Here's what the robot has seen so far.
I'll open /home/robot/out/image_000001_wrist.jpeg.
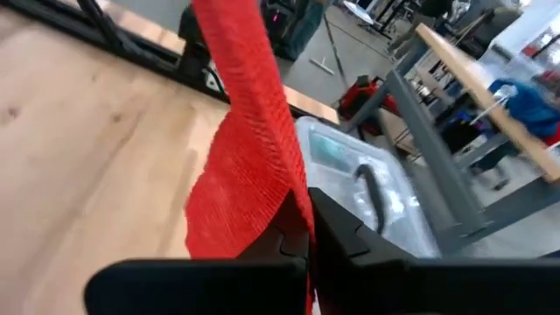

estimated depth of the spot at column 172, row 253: 0.35 metres
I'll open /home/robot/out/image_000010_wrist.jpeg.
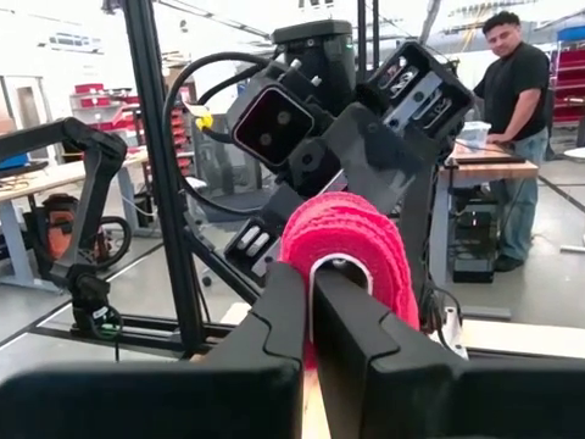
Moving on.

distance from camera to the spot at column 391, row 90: 0.24 metres
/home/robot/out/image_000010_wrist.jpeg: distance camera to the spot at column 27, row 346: 2.16 metres
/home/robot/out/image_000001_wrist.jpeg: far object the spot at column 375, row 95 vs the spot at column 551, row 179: The spot at column 375, row 95
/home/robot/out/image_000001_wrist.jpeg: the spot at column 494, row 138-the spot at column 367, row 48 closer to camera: The spot at column 494, row 138
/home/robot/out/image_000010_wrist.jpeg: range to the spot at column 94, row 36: 5.02 metres
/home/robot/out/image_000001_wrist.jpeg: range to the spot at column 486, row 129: 2.83 metres
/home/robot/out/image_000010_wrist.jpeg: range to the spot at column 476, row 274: 2.62 metres
